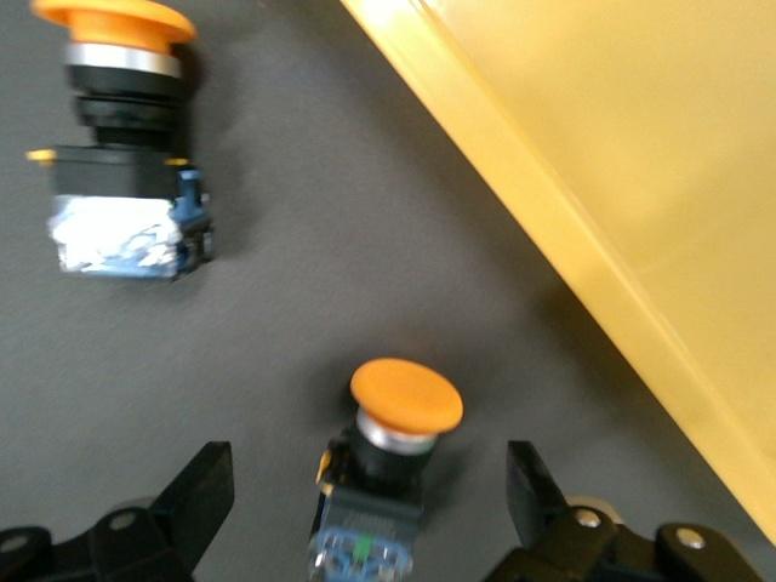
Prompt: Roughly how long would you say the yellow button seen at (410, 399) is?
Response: 3.9 centimetres.

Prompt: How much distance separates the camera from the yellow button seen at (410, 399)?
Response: 15.8 centimetres.

